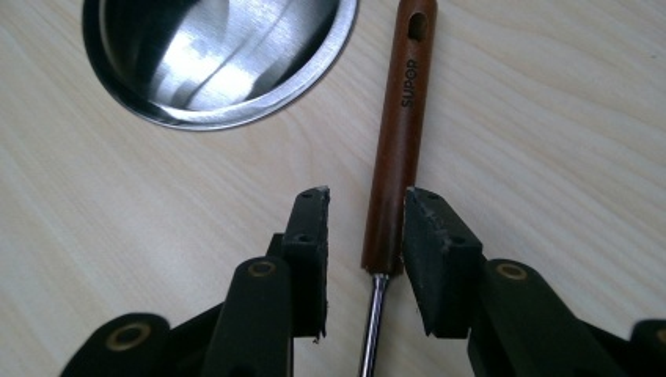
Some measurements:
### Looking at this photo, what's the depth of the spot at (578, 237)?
5.5 inches

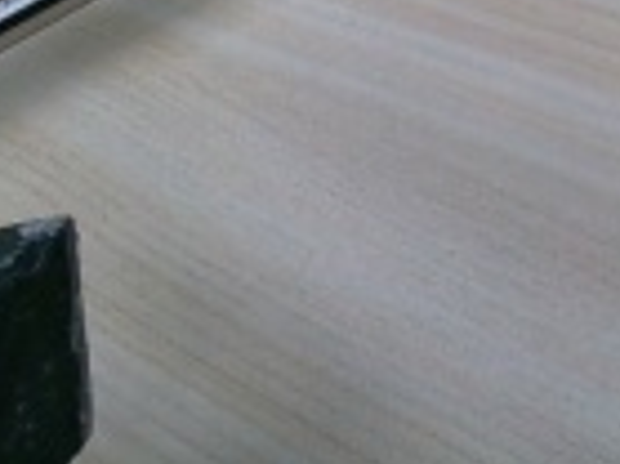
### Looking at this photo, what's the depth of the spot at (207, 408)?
4.6 inches

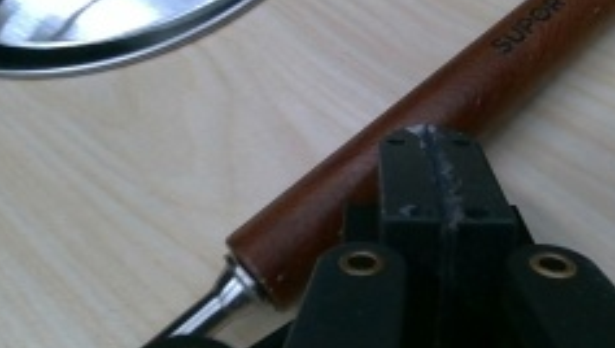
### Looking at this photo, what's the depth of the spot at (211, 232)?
4.9 inches

